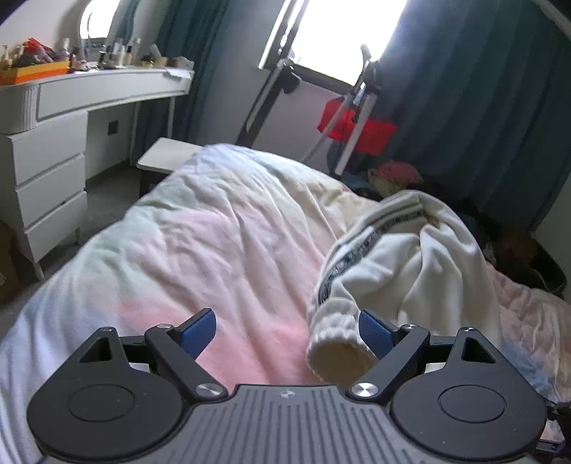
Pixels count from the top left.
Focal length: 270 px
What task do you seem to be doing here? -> Handling or folding fabric
Judging by depth only, is the spot at pixel (265, 308) nearer to the viewer than the spot at pixel (208, 354)? True or false? -> false
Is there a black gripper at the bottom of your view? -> Yes, there is.
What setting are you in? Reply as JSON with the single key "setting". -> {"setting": "indoor room"}
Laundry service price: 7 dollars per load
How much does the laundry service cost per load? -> The laundry service costs 7 dollars per load.
Is the small white table at (164, 157) further away from the camera than the spot at pixel (215, 116)? True or false? -> false
